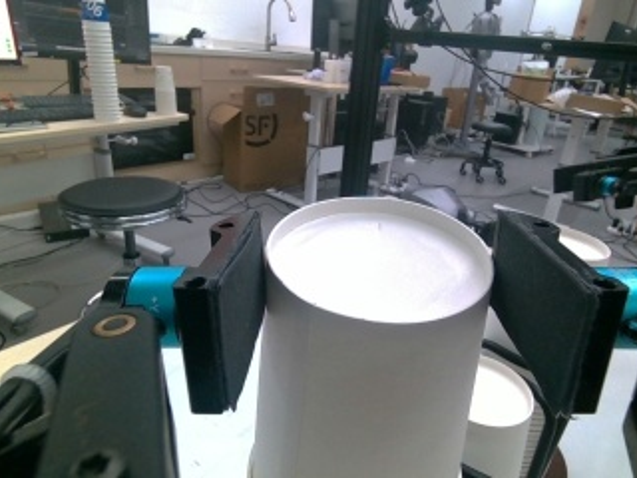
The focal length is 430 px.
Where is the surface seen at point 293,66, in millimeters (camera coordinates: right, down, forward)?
(-177, -1253, 3150)

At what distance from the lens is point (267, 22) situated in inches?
130.87

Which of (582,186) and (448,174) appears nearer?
(582,186)

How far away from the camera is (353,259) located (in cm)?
9.9

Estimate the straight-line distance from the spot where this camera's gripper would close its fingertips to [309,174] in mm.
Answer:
2441

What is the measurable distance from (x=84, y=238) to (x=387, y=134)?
198.5 centimetres

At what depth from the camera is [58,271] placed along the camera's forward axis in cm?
178.1

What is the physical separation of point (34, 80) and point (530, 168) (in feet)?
12.835

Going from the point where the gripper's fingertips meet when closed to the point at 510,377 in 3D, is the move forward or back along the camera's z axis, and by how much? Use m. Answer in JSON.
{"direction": "forward", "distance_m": 0.119}

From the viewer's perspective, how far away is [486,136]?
3.624m

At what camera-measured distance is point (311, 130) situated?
7.996ft

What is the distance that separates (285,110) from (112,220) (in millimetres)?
1874

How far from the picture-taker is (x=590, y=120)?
8.075 ft

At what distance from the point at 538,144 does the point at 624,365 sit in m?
4.935

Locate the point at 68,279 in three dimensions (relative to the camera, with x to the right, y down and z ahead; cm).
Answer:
(-97.1, 15.9, 172.7)

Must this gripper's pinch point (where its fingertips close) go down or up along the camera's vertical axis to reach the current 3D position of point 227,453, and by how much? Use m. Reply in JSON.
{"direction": "down", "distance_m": 0.161}

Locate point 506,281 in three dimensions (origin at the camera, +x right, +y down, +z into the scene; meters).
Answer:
(0.042, 0.010, 0.094)

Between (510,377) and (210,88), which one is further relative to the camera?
(210,88)

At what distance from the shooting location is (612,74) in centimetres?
270.6

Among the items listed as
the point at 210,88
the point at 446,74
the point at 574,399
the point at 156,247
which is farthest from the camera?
the point at 446,74

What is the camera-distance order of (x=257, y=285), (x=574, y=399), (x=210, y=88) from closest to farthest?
(x=574, y=399), (x=257, y=285), (x=210, y=88)

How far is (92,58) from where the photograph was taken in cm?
136.4

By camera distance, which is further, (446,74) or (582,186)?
(446,74)

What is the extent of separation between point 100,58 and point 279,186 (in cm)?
166.7

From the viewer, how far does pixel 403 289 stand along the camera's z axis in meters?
0.089

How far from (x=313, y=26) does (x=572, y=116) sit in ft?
5.528

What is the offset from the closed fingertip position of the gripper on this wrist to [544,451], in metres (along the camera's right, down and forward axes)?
(0.116, 0.116, 0.130)
